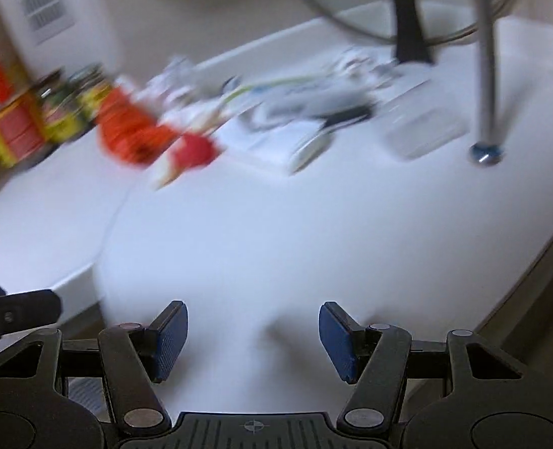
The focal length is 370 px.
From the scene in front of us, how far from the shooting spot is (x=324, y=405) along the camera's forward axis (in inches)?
6.81

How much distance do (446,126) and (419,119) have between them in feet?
0.10

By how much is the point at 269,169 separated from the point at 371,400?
0.29 meters

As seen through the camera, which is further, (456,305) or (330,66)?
(330,66)

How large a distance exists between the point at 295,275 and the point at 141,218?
0.17 metres

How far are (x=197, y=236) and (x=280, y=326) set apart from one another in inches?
4.55

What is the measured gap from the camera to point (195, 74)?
432mm

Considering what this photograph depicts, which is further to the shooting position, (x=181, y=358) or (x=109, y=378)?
(x=181, y=358)

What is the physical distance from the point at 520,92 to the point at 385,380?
0.42 metres

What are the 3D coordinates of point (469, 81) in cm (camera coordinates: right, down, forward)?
(23.5, -17.0, 39.0)

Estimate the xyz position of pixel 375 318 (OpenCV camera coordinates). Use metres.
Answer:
(0.056, 0.053, 0.204)

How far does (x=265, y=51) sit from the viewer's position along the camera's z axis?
20.02 inches

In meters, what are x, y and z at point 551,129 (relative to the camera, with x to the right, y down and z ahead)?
(0.271, -0.090, 0.288)

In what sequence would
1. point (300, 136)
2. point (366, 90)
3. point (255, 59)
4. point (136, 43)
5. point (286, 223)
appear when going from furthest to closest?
1. point (255, 59)
2. point (136, 43)
3. point (366, 90)
4. point (300, 136)
5. point (286, 223)

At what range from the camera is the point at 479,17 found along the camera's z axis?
8.20 inches

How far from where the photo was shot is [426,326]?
19.2 cm

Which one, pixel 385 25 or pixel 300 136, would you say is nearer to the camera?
pixel 300 136

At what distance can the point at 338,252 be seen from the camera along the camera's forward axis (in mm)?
248

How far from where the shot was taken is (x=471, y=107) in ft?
1.14

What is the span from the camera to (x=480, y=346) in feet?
0.26

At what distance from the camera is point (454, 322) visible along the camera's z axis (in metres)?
0.19

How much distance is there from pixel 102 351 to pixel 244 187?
0.852 ft

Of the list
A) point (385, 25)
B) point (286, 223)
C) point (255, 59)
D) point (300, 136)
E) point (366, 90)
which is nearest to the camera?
point (286, 223)
